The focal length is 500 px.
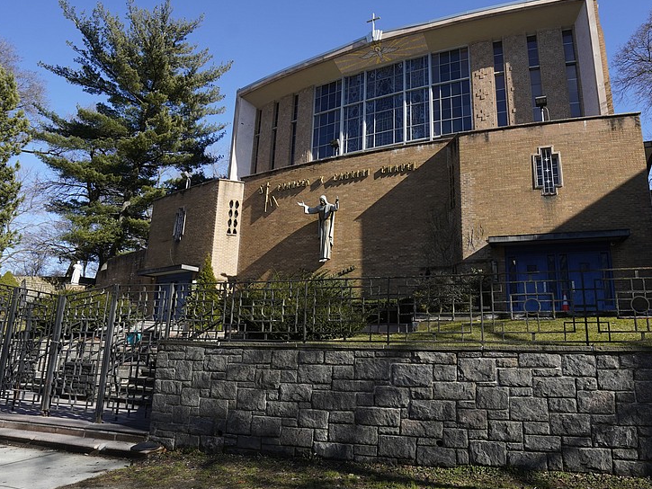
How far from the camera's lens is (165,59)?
30231 mm

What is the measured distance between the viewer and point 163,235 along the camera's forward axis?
2587 centimetres

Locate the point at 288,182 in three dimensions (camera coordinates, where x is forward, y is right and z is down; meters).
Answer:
(22.20, -1.58, -2.71)

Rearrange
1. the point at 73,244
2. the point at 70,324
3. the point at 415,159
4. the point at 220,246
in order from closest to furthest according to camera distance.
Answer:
the point at 70,324, the point at 415,159, the point at 220,246, the point at 73,244

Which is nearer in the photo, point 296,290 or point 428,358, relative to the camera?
point 428,358

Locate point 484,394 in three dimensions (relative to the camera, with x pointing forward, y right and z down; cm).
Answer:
(592, 190, 178)

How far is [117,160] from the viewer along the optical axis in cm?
2850

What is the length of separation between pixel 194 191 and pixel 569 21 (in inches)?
724

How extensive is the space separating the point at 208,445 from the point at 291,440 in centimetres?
130

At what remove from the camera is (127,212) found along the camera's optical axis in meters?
29.1

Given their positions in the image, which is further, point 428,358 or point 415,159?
point 415,159

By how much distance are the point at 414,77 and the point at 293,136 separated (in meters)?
6.88

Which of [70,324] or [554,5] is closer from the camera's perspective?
[70,324]

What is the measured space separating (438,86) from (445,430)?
61.2 feet

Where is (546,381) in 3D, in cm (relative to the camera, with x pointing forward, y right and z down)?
(570, 257, 160)

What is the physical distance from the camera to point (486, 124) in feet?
65.8

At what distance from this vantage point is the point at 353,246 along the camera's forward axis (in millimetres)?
19365

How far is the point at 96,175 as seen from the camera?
2788 cm

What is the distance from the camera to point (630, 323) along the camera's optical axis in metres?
7.96

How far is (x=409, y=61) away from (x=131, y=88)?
52.5 feet

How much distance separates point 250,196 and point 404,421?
60.5ft

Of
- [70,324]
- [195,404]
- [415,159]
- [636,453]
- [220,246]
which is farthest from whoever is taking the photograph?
[220,246]

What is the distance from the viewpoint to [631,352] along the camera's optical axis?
17.8 feet
